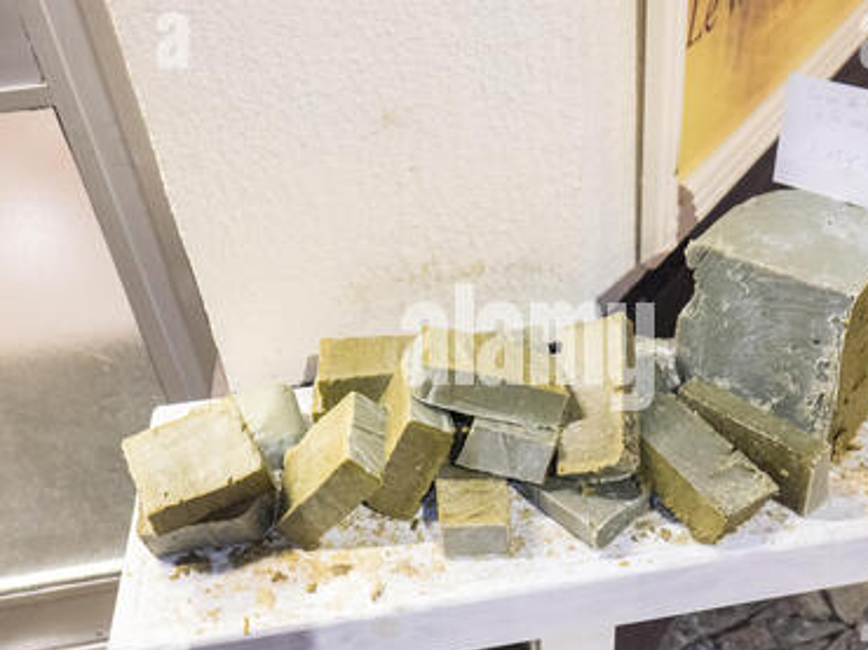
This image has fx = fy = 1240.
Question: What does the small soap cube at (334, 470) measure across? Answer in millimeters.
Answer: 75 mm.

Question: Say the depth of the white paper card at (862, 146). Answer in millimeters.
Answer: 1031 mm.

Question: How long is it, the small soap cube at (334, 470)? Answer in millimeters.
Answer: 128 mm.

